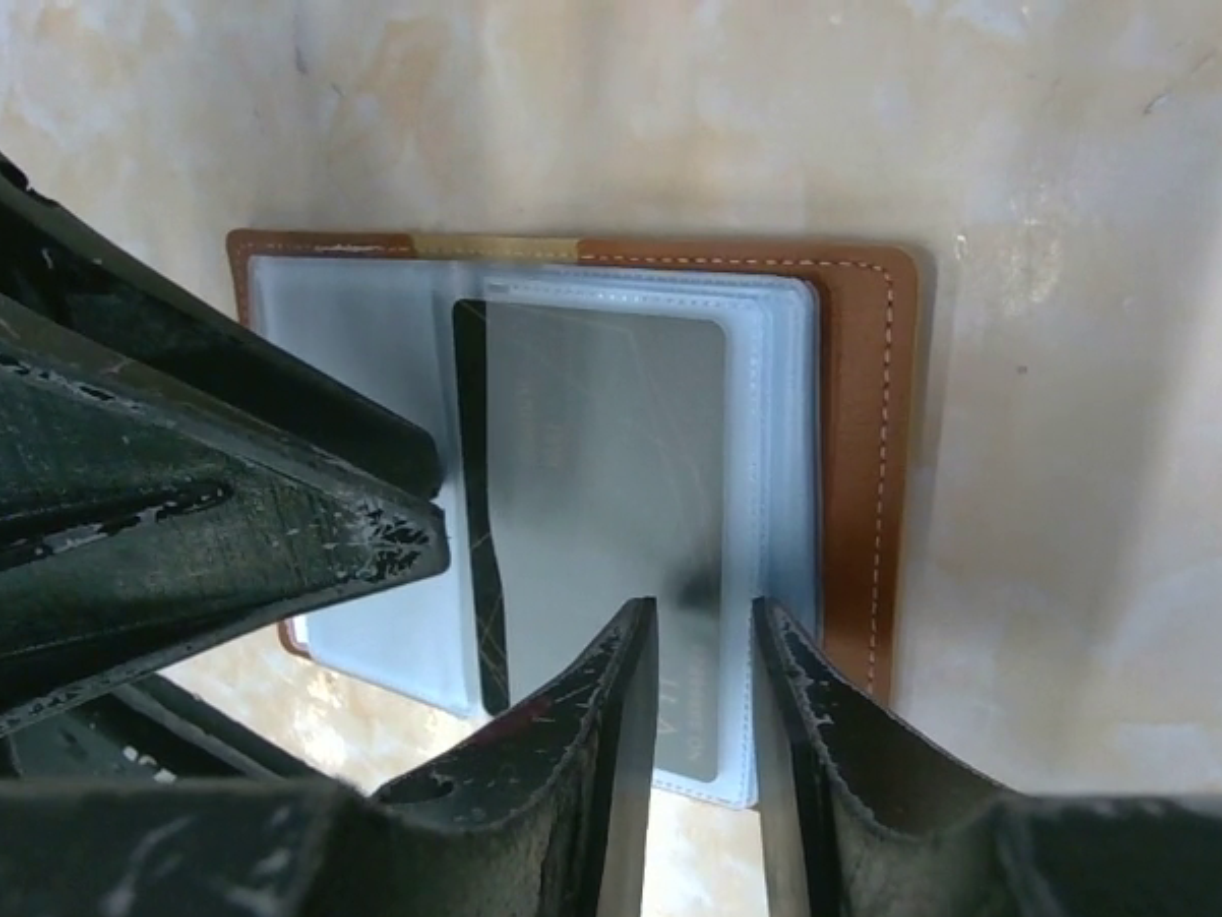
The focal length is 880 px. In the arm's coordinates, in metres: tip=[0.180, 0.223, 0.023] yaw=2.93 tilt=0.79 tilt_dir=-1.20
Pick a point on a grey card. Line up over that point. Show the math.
Grey card: at (598, 428)
Spot straight below the gripper: (709, 612)
Error right in the picture ≈ -0.021 m
Error up in the picture ≈ 0.030 m
Picture right, in the arm's axes = (cos(yaw), sin(yaw)) = (cos(2.93), sin(2.93)) = (-0.978, 0.210)
Picture up, in the arm's axes = (-sin(yaw), cos(yaw)) = (-0.210, -0.978)
Move = error right × picture right + error up × picture up = -0.021 × (-0.978, 0.210) + 0.030 × (-0.210, -0.978) = (0.014, -0.034) m
Goal = tip + move = (0.180, 0.223) + (0.014, -0.034) = (0.194, 0.189) m
Distance to move = √(0.014² + (-0.034)²) = 0.037 m
Lined up before the move (within 0.02 m)? 0.037 ≥ 0.02, so no
